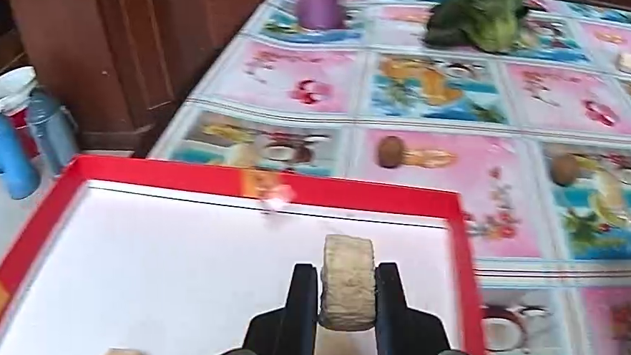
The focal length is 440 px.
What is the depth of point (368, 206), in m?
0.272
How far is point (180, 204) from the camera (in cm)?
27.7
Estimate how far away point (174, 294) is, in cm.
22.4
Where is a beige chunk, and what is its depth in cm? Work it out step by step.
Pixel: (348, 259)
Opposite edges: (322, 283), (374, 283)
Size in pixels = 374 - 322 = 52 px
True size ≈ 1.4 cm
Depth = focal length × true size / size in pixels = 440 × 1.4 / 52 = 11.8 cm
